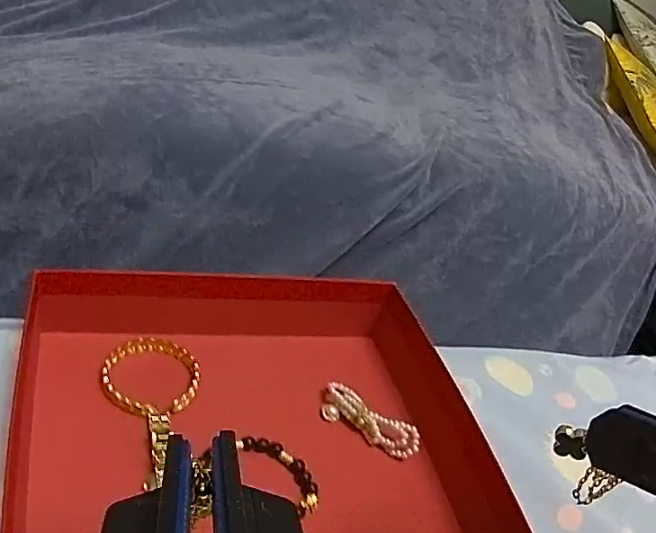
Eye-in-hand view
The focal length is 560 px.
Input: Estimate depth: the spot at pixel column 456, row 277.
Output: It's about 90.0 cm away.
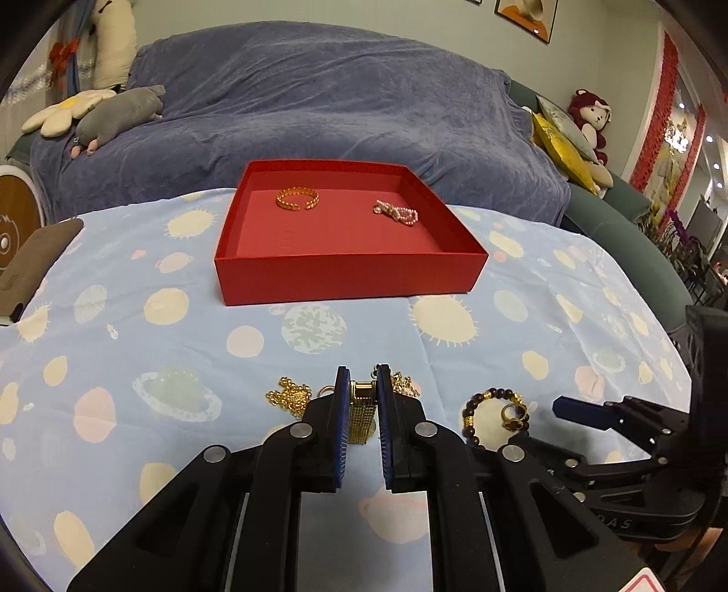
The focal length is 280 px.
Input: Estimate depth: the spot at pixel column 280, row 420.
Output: It's about 16.3 cm away.
